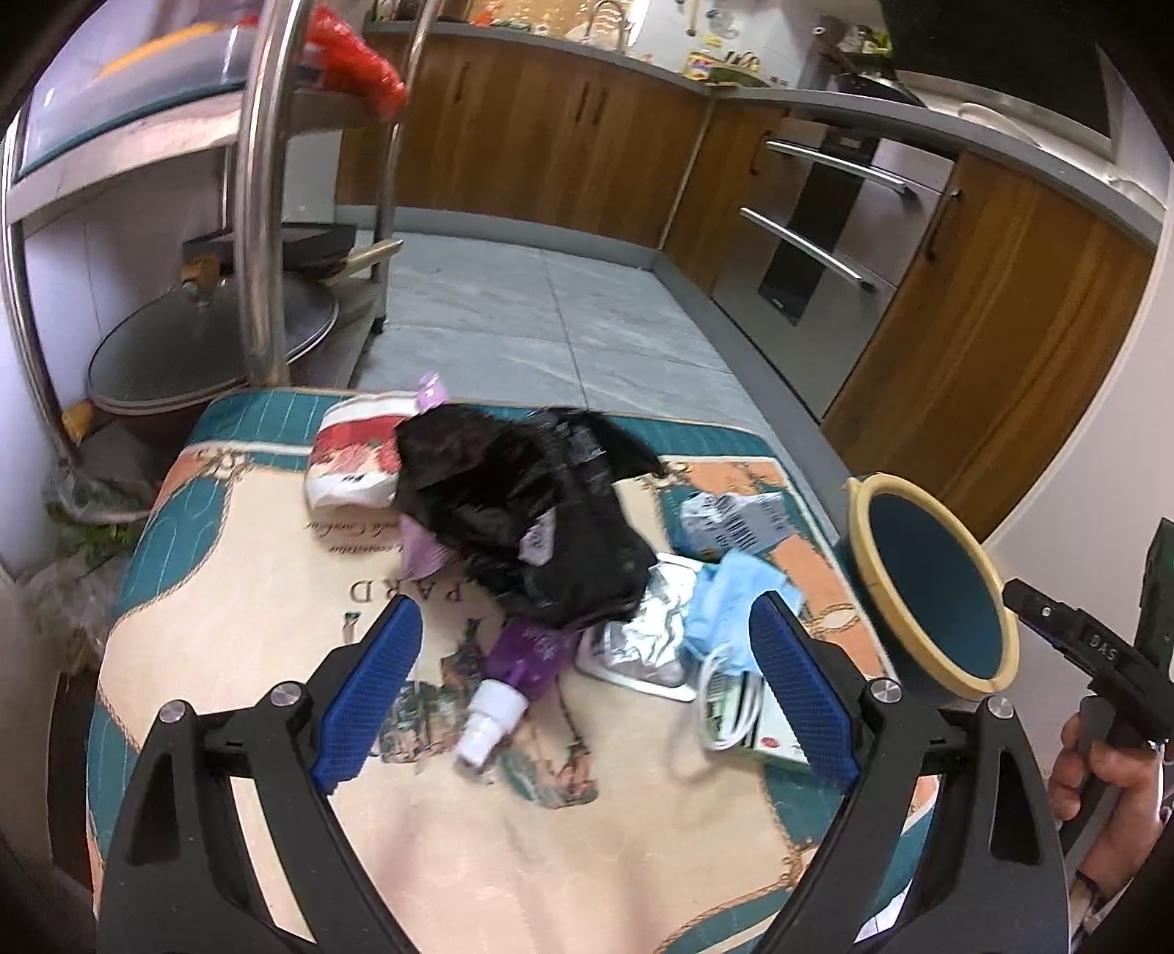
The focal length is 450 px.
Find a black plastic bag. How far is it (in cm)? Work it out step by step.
Position in the image: (529, 514)
Edge pixels: (523, 615), (530, 414)
Span in the image = sqrt((530 - 523)**2 + (615 - 414)**2) = 201 px
True span ~ 8.1 cm
Distance from the camera = focal length * true span / span in the image = 450 * 8.1 / 201 = 18.1 cm
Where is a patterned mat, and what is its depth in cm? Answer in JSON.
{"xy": [243, 624], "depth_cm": 17.4}
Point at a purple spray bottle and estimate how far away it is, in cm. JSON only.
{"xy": [513, 678], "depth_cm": 18.3}
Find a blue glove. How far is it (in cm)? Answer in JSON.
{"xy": [734, 595], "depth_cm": 23.8}
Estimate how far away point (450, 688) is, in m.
0.193
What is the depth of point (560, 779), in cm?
17.3
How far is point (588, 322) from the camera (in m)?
1.089
